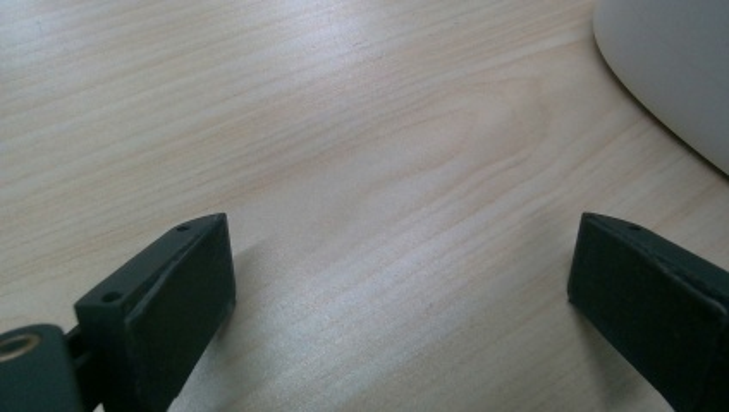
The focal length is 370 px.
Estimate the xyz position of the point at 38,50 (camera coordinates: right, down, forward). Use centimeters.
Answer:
(-14.9, -7.1, 16.9)

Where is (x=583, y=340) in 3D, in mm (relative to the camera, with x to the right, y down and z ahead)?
(69, 43, 117)

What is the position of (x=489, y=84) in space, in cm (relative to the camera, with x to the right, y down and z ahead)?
(5.5, -5.4, 16.4)

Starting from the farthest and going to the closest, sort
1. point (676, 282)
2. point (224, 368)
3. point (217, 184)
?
point (217, 184) → point (224, 368) → point (676, 282)

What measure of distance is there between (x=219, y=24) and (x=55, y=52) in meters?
0.073

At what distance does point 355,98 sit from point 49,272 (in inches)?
5.01

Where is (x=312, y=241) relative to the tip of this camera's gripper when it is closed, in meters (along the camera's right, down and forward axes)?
(-0.028, 0.005, 0.017)

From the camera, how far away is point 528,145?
15.0cm

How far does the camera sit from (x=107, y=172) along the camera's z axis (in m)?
0.141

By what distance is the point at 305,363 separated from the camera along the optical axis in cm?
11.3

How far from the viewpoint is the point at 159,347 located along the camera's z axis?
65mm

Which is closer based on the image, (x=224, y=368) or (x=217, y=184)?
(x=224, y=368)

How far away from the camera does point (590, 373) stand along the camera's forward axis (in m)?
0.113

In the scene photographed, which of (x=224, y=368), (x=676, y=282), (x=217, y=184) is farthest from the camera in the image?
(x=217, y=184)

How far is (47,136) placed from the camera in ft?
0.486

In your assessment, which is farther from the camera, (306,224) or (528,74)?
(528,74)

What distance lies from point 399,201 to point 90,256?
109mm

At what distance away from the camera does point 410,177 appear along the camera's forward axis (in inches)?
5.59

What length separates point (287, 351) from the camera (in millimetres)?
114

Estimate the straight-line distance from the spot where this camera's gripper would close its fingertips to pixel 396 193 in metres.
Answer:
0.029

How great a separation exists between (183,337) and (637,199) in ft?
0.510

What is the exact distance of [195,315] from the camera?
7.7cm

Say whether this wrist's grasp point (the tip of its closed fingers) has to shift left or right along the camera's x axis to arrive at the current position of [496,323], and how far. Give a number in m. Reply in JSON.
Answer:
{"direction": "right", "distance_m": 0.032}

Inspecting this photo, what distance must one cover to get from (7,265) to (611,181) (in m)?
0.218

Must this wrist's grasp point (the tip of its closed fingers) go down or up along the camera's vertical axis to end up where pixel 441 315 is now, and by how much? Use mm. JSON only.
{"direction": "down", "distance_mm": 27}

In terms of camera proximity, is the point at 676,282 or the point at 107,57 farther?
the point at 107,57
